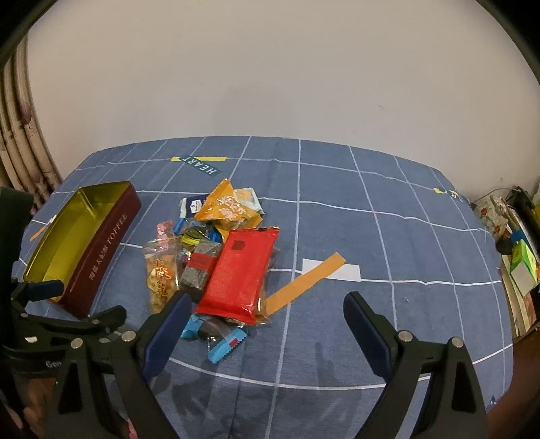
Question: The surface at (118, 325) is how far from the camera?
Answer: 126 mm

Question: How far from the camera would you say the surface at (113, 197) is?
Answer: 319 mm

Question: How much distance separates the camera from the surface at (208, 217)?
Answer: 254 mm

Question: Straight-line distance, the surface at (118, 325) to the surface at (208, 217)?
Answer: 166 mm

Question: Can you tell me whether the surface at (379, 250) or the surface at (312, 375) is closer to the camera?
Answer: the surface at (312, 375)

